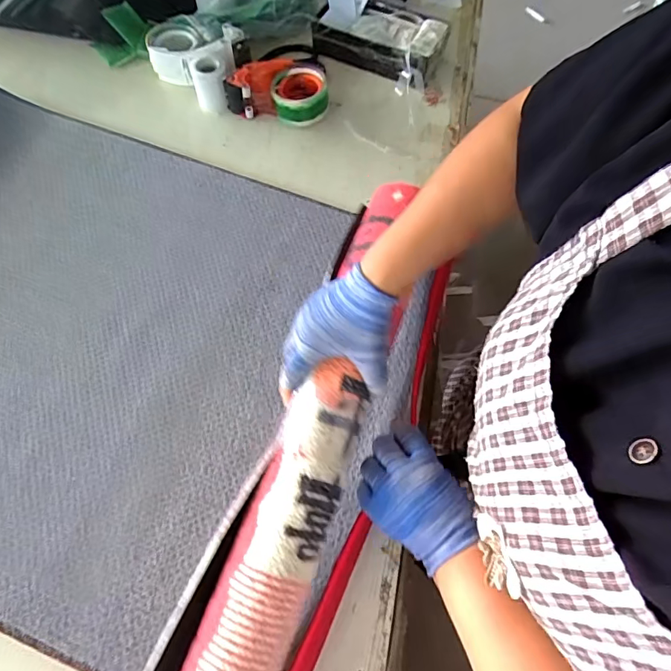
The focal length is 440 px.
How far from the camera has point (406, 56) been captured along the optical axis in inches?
25.74

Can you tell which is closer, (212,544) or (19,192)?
(212,544)

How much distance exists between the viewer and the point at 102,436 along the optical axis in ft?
1.599

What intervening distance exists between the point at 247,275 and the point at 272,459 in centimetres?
26.2

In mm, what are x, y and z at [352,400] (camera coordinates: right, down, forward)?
(16, 61, 417)

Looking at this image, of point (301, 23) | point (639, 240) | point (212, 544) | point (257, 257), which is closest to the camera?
point (639, 240)

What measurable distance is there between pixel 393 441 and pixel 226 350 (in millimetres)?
231

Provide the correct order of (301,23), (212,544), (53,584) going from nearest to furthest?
(212,544)
(53,584)
(301,23)

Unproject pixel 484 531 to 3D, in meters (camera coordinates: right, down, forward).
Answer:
(0.097, 0.128, 0.291)

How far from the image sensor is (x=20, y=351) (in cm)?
51.6

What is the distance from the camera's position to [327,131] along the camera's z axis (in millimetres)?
676

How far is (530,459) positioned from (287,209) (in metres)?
0.477

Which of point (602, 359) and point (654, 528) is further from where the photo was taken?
point (602, 359)

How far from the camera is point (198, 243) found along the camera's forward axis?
0.596 m

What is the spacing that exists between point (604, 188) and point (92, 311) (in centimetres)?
53.7

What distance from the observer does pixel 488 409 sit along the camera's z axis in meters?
0.292

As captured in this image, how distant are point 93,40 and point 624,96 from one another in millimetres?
764

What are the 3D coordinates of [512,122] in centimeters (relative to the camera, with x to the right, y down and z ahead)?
(14.7, -17.7, 36.6)

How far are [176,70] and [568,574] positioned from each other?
29.75 inches

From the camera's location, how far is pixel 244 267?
582 millimetres

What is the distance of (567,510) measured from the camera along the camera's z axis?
229 millimetres

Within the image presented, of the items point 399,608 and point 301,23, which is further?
point 301,23

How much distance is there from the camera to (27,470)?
0.465 m
